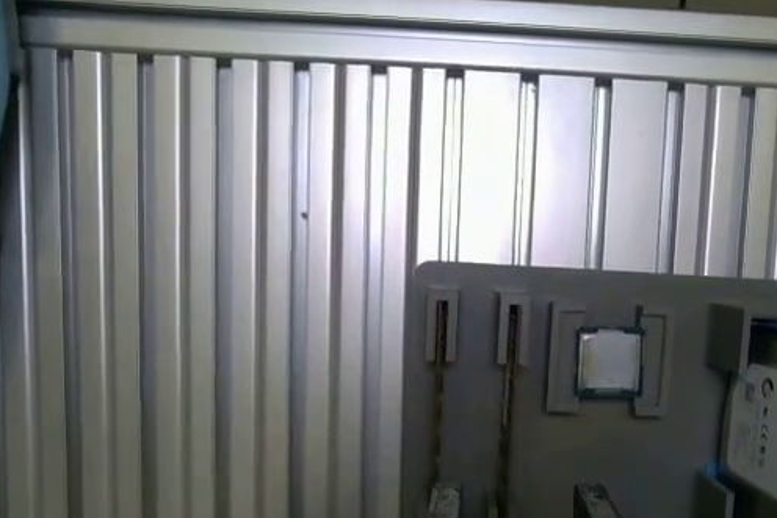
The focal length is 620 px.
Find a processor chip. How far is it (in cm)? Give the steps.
Position in the image: (610, 360)
Edge pixels: (609, 329), (609, 395)
Apparent size = 395 - 329 = 66 px
Physical size ~ 3.4 cm
Distance = focal length * physical size / apparent size = 620 * 3.4 / 66 = 31.9 cm
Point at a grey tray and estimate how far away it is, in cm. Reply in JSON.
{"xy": [677, 310], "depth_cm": 33.0}
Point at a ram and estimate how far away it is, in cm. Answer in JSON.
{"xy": [505, 421], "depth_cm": 32.9}
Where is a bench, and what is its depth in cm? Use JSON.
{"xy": [209, 343], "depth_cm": 33.2}
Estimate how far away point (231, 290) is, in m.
0.33
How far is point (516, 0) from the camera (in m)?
0.32
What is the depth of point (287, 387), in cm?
33.6
